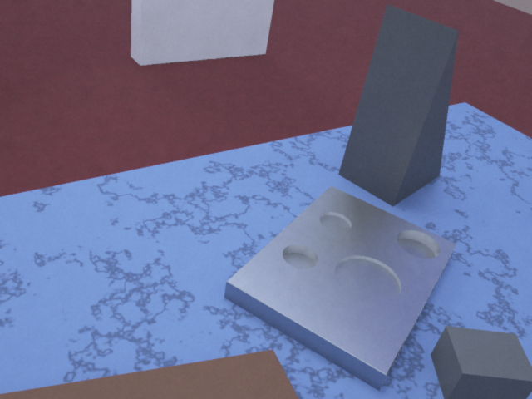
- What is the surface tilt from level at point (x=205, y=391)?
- about 12°
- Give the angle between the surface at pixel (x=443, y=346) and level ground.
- about 90°
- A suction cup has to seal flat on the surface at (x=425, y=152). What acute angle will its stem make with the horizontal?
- about 0°
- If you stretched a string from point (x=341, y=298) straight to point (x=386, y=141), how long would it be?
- about 170 millimeters
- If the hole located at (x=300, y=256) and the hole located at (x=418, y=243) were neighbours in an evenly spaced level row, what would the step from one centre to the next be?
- about 102 millimeters
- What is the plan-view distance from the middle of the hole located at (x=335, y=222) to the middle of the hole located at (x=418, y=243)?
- about 67 millimeters
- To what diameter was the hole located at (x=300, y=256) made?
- about 26 millimeters
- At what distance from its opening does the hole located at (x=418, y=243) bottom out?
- about 9 millimeters
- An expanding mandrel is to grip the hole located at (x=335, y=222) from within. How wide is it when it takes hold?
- about 26 millimeters
